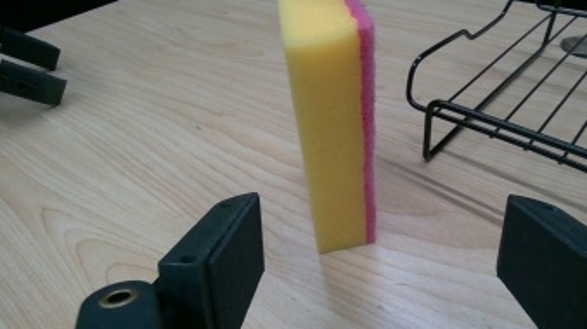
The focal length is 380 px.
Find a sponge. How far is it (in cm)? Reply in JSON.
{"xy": [328, 25], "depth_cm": 11.9}
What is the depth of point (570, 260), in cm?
7.5
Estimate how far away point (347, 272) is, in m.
0.184
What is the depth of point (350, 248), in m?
0.194
